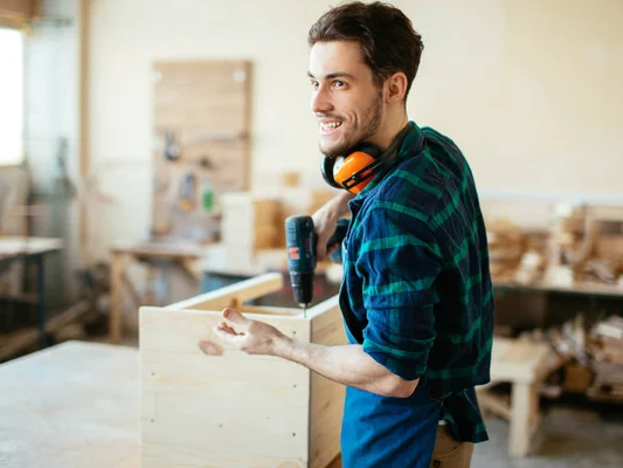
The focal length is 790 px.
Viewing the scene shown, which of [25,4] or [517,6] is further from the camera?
[25,4]

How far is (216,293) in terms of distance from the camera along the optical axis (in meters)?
1.92

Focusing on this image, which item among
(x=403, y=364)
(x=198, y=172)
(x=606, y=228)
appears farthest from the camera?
(x=198, y=172)

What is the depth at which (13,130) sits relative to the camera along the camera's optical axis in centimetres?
591

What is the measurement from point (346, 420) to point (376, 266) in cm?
41

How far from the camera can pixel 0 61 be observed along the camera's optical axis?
18.9 ft

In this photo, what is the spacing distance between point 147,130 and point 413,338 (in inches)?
200

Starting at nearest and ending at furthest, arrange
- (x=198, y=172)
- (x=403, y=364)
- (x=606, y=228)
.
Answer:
1. (x=403, y=364)
2. (x=606, y=228)
3. (x=198, y=172)

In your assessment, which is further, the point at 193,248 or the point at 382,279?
the point at 193,248

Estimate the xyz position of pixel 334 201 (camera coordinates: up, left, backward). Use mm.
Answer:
(76, -56, -1874)

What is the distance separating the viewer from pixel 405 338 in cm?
123

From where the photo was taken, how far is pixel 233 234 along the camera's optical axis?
4939mm

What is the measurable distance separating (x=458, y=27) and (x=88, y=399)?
3.76m

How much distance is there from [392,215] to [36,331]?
187 inches

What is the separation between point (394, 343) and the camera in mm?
1235

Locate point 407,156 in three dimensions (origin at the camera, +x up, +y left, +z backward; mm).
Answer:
(137, -169, -1390)

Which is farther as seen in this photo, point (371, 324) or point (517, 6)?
point (517, 6)

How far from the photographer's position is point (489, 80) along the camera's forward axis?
5.03 m

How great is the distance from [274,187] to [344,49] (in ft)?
12.8

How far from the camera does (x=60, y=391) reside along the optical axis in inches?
86.4

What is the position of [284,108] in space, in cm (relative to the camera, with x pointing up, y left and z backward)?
(89, 19, -559)

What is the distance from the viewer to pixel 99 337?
19.8 feet

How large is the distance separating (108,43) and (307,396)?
5.09 metres
